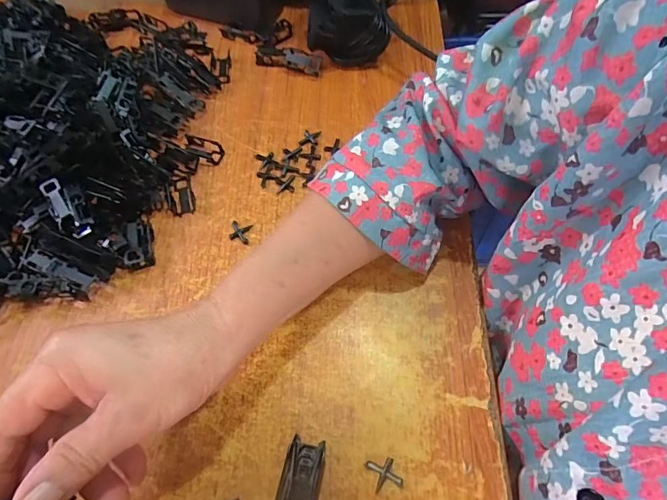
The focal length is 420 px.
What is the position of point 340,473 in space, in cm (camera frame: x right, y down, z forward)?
(0.4, 13.6, 25.6)

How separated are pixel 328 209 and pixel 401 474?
0.168 metres

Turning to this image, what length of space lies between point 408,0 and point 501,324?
0.400 metres

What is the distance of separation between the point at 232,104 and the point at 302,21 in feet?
0.492

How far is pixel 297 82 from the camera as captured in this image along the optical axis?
43.3 cm

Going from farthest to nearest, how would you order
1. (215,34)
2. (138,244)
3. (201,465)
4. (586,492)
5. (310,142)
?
(215,34) > (310,142) > (138,244) > (201,465) > (586,492)

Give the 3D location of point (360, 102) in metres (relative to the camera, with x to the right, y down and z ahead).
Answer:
(0.027, -0.146, 0.411)

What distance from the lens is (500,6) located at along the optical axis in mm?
934

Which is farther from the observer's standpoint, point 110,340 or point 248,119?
point 248,119

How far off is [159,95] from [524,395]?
0.398 meters

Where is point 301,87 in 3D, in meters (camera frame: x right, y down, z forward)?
(-0.033, -0.167, 0.427)

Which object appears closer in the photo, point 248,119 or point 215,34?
point 248,119

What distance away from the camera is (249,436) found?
0.880 feet

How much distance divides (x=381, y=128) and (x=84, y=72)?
1.026 feet

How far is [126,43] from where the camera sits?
1.589ft

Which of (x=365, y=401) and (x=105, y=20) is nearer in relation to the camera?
(x=365, y=401)

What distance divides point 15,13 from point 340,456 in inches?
22.14

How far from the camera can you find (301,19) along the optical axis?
0.483 meters

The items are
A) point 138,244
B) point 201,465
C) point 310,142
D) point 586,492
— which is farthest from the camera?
point 310,142

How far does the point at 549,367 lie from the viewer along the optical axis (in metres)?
0.225

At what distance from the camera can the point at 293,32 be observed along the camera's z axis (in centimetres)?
47.1

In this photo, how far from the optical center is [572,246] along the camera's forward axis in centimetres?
23.5

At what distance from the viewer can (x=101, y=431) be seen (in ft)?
0.638
